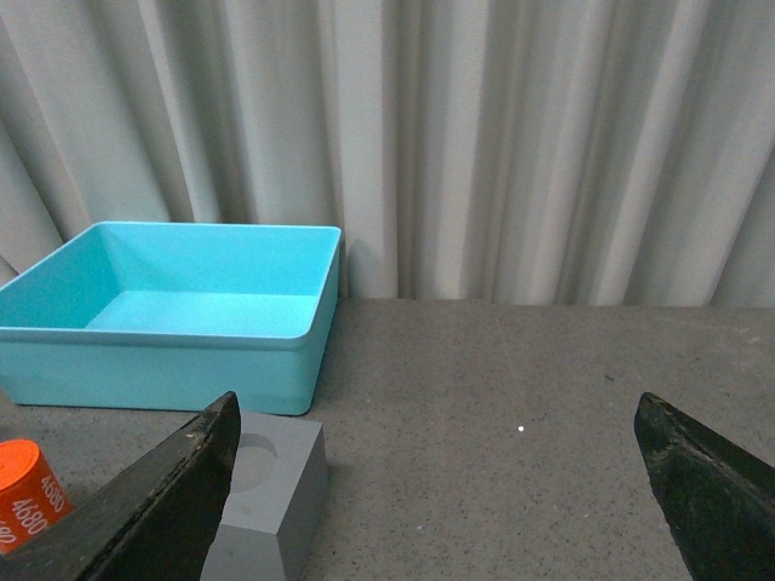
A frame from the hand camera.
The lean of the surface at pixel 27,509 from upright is 1°.
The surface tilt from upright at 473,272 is 0°.
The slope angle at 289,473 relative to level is 1°.
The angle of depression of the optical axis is 30°.
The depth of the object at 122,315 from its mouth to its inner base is 9.6 cm.
